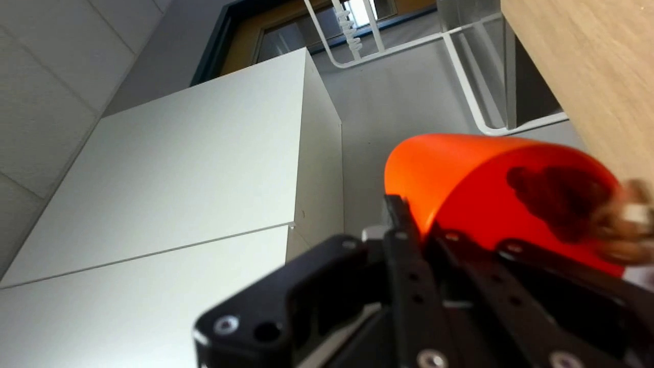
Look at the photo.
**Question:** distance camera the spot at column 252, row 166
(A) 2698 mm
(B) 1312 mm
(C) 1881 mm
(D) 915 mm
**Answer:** (D)

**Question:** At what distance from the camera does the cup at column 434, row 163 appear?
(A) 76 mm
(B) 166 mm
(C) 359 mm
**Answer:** (B)

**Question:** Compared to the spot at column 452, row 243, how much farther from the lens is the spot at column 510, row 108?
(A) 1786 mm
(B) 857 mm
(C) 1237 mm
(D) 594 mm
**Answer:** (B)

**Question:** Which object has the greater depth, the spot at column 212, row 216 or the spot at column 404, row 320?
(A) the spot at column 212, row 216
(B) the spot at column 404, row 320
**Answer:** (A)

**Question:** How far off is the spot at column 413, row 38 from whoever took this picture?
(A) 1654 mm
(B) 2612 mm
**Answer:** (A)

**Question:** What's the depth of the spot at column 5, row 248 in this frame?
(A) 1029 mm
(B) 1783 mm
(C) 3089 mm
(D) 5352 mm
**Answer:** (A)

